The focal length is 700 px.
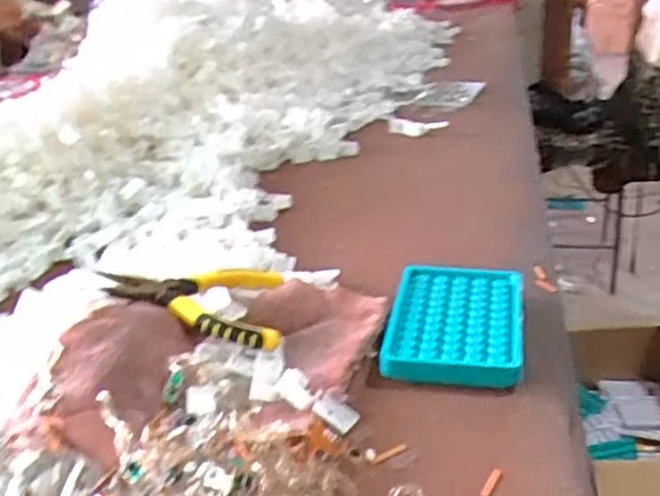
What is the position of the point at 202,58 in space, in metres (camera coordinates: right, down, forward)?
(-0.192, -0.286, 1.058)

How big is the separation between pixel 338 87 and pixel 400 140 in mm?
229

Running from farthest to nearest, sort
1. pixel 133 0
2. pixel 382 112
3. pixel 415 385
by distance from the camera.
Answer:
pixel 133 0
pixel 382 112
pixel 415 385

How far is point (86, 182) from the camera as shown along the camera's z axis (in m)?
0.826

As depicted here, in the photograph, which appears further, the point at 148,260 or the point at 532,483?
the point at 148,260

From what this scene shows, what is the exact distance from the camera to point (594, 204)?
7.233 feet

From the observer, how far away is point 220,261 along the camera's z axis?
66.7 centimetres

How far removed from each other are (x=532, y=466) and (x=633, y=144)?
5.096 ft

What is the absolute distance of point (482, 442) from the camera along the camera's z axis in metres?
0.442

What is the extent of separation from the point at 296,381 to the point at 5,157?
505 mm

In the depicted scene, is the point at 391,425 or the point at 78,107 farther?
the point at 78,107

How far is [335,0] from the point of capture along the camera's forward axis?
5.127 feet

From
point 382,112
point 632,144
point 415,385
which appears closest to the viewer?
point 415,385

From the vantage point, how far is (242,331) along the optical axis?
0.522 metres

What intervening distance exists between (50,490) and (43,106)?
576 mm

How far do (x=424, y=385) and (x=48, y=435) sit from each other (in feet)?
0.811

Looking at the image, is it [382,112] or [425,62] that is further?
[425,62]

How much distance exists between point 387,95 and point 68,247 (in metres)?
0.644

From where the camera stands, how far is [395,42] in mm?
1421

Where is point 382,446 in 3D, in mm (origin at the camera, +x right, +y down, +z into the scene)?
(33, 127, 450)

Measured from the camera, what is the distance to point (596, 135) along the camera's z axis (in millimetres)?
1769

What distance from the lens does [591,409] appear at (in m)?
1.425

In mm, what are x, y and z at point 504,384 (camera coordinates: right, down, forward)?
(119, 94, 480)
